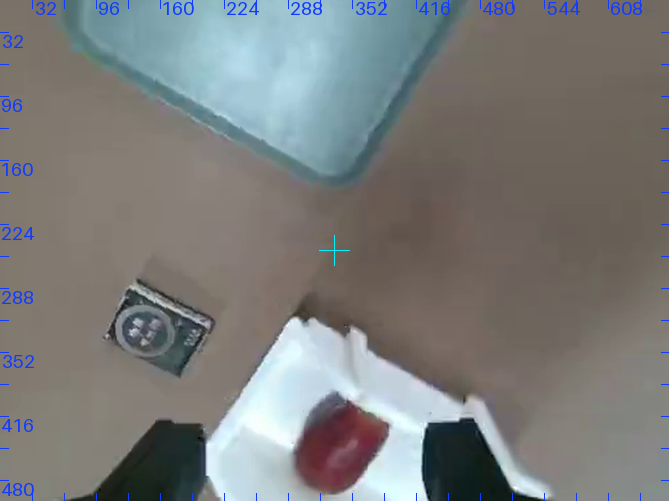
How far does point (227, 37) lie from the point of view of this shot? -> It's 394 mm away.
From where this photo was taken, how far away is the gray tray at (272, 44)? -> Estimated at 395 mm.
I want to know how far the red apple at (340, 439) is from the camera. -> I'd say 417 mm.
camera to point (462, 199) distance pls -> About 428 mm.
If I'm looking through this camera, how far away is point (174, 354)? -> About 438 mm.
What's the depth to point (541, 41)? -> Approximately 397 mm.
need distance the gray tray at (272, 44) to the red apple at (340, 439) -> That's roughly 317 mm.
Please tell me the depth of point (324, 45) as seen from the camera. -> Its depth is about 396 mm.
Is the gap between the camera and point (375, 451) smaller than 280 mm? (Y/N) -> N
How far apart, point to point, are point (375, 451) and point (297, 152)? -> They're about 256 mm apart.
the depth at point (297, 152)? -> 417 mm or so.
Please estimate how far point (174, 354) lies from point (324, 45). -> About 280 mm apart.
